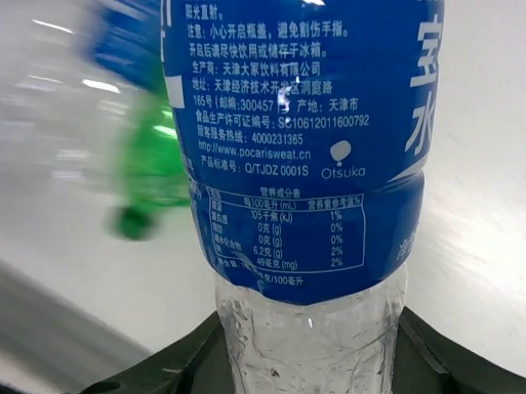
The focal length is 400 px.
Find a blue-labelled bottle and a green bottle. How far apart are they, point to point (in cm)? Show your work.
Blue-labelled bottle: pixel (304, 99), depth ≈ 7.2 cm
Green bottle: pixel (155, 183), depth ≈ 30.2 cm
Difference across the image ≈ 12.2 cm
Depth difference = 30.2 - 7.2 = 23.0 cm
Straight-line distance = √(difference across the image² + depth difference²) = √(12.2² + 23.0²) = 26.0 cm
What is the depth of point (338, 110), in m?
0.074
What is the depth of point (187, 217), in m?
0.354
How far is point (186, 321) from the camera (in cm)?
35.7
